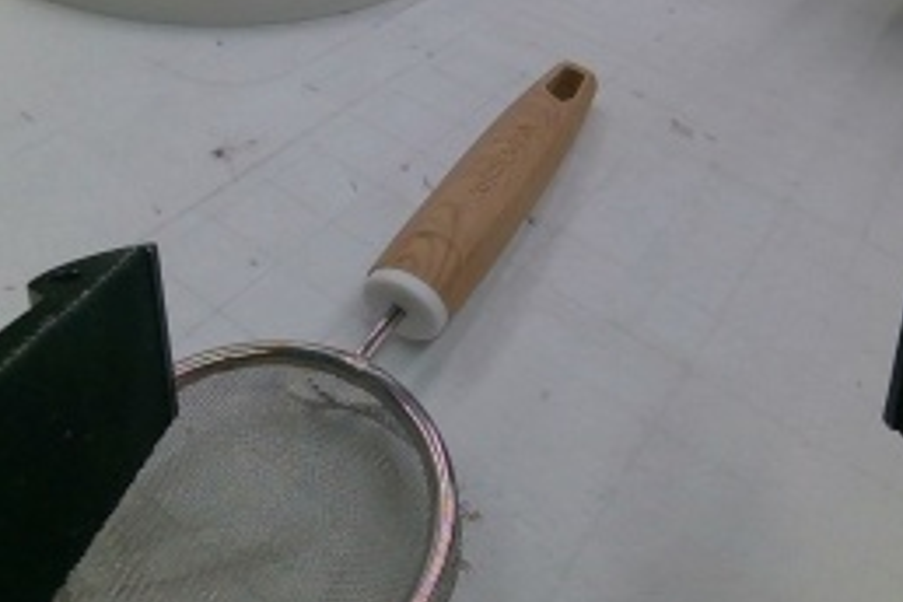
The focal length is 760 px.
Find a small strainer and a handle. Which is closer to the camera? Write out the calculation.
Small strainer: at (278, 547), depth ~ 14.1 cm
Handle: at (435, 260), depth ~ 17.1 cm
Compare the depths: 14.1 < 17.1
Closer to the camera: small strainer
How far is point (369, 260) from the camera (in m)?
0.20
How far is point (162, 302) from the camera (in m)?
0.09
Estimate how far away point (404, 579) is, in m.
0.14
